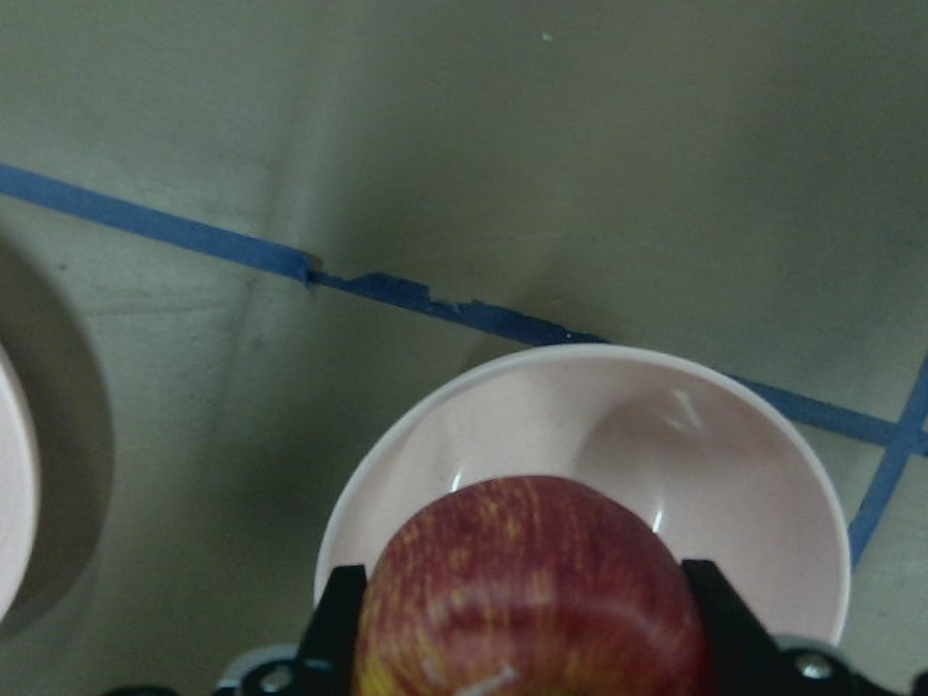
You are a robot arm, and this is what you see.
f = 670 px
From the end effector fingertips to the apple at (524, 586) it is 4.7 centimetres.
